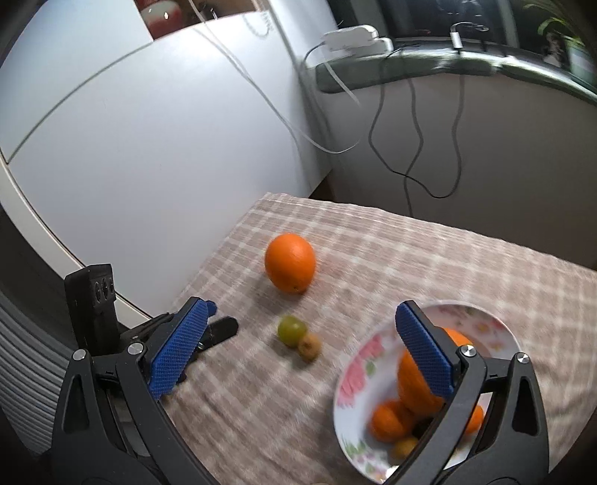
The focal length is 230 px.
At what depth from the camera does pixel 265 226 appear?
0.40 m

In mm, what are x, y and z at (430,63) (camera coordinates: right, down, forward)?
(249, -330, 292)

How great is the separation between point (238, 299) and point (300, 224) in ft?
0.50

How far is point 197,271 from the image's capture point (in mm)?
417

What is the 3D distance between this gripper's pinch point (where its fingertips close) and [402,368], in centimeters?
10.1

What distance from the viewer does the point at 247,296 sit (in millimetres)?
309

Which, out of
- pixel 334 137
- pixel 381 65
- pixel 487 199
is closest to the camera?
pixel 381 65

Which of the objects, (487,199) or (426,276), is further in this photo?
(487,199)

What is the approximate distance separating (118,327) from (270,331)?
178 mm

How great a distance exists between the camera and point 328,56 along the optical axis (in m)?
0.44

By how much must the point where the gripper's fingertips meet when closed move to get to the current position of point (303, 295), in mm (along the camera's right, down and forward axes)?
(3, 39, 155)

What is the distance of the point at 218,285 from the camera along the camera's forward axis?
1.136ft

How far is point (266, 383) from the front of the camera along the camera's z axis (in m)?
0.21

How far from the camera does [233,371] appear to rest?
0.776 ft

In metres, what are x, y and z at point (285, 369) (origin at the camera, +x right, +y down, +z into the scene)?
(-0.016, 0.146, 0.222)

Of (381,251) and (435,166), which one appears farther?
(435,166)

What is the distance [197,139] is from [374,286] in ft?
1.21

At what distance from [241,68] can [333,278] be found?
439 millimetres

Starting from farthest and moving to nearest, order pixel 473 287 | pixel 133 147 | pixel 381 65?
pixel 381 65, pixel 133 147, pixel 473 287

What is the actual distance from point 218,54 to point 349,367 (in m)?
0.53

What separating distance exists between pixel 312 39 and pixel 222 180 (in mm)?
491

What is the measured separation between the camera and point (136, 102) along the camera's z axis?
0.25m

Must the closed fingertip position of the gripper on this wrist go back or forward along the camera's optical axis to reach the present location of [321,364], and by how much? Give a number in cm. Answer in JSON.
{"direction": "forward", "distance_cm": 8.6}

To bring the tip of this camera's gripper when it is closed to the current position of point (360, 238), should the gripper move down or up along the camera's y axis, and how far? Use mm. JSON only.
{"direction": "up", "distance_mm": 33}

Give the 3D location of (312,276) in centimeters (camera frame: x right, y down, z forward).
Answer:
(1.6, 4.8, 27.4)

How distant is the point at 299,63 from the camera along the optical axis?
47.0 centimetres

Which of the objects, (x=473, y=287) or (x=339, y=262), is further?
(x=339, y=262)
